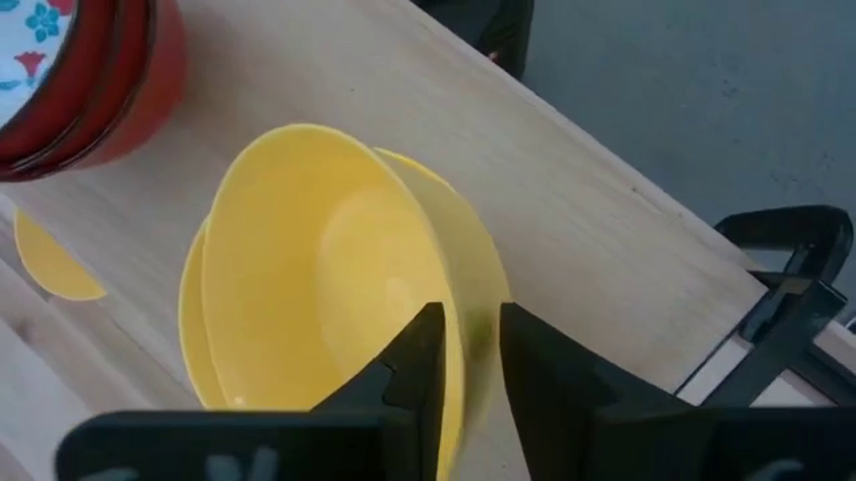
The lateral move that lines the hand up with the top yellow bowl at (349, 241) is 4.0 centimetres left.
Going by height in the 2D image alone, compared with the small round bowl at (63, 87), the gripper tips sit lower.
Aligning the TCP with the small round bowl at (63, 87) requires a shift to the left.
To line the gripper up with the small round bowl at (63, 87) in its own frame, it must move 5.4 centimetres up.
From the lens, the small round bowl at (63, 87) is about 13.0 centimetres away.
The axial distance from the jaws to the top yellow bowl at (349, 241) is 5.4 centimetres.
